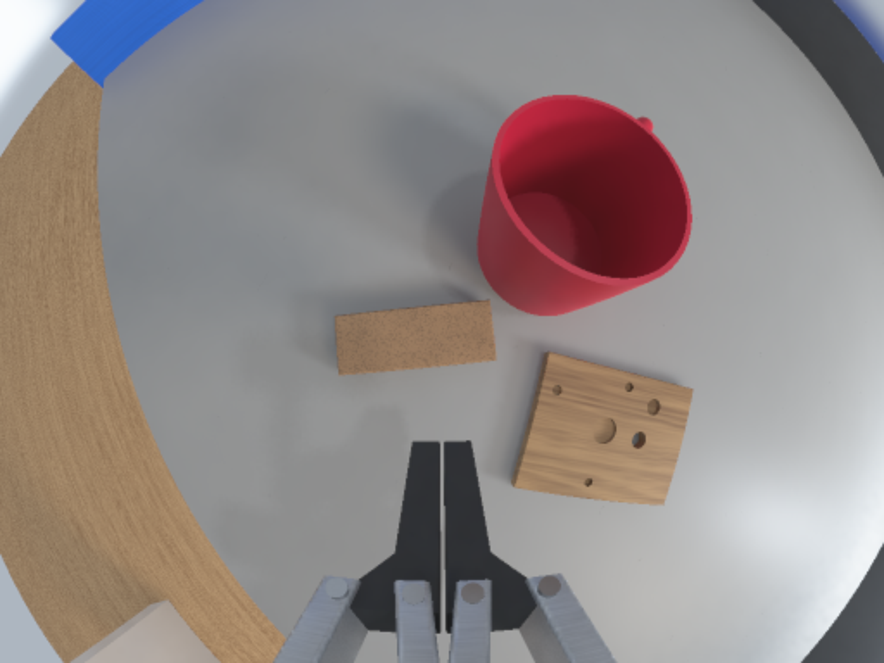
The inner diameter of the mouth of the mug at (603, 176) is 3.1 inches.
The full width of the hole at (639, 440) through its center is 0.4 inches.
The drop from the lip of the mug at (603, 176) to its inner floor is 3.2 inches.
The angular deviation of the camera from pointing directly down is 6°.
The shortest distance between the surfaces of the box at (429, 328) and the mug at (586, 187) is 0.3 inches.
